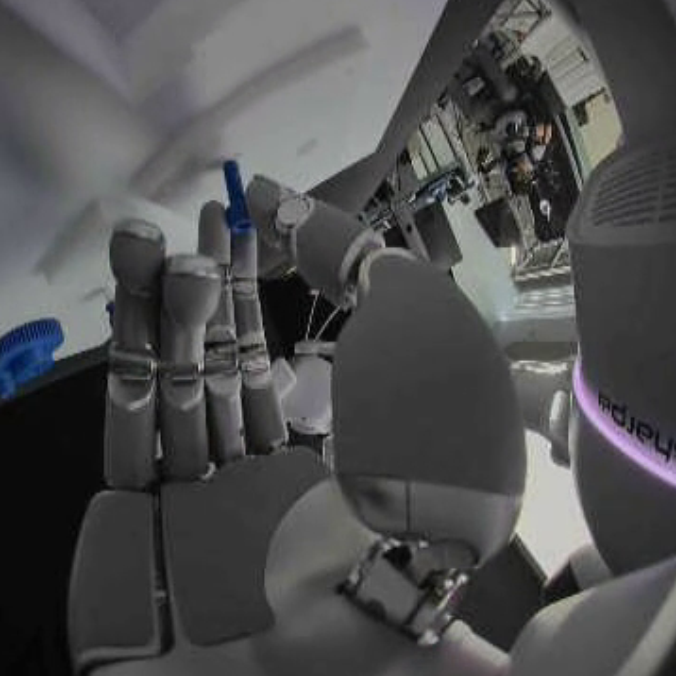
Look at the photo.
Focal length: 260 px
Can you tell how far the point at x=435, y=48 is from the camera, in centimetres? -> 11.5cm
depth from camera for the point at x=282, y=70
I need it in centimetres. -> 7.4cm
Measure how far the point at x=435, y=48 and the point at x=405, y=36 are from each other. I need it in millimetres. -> 47mm
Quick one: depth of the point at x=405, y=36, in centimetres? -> 9.0cm
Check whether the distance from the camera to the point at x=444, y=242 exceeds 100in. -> no
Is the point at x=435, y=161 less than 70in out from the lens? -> no
